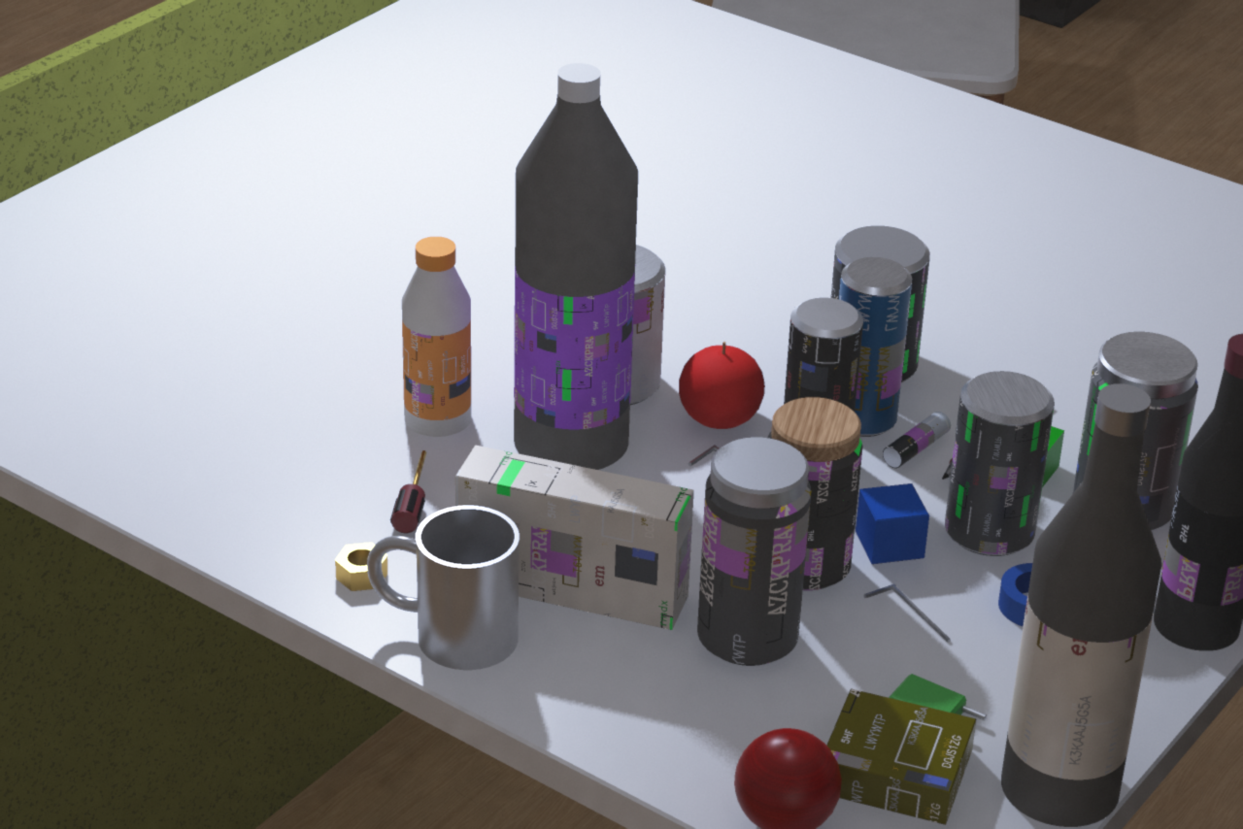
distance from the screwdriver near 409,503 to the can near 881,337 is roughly 0.37 m
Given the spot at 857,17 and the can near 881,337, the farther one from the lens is the spot at 857,17.
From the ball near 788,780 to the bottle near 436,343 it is 0.50 m.
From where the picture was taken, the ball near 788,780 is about 1.57 m away.
